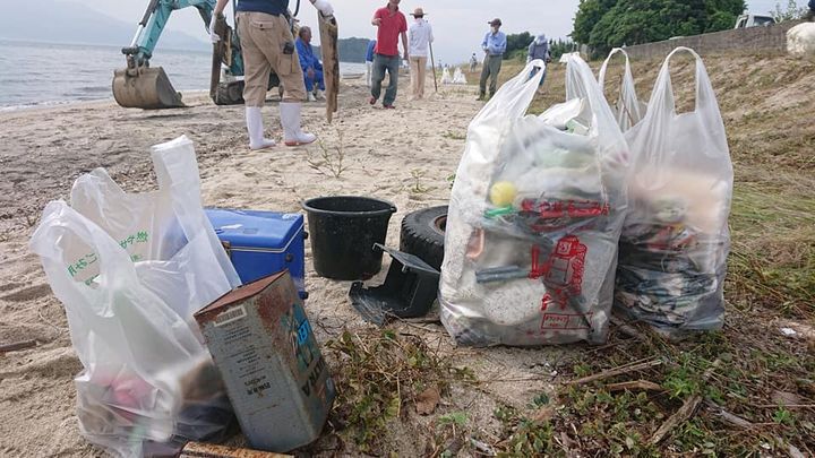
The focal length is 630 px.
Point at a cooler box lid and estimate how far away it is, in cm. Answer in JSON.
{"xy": [255, 227], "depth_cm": 163.9}
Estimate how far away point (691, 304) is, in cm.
157.1
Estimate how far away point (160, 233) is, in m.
1.441
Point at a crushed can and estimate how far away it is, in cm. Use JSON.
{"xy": [269, 363], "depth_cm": 117.2}
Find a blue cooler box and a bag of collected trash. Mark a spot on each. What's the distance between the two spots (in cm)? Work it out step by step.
Blue cooler box: pixel (263, 243), depth ≈ 157.7 cm
Bag of collected trash: pixel (676, 213), depth ≈ 155.1 cm
Difference in the image plane ≈ 103.2 cm
Depth difference = 157.7 - 155.1 = 2.6 cm
Total distance = √(difference in the image plane² + depth difference²) = √(103.2² + 2.6²) = 103.2 cm
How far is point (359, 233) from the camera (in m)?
1.903
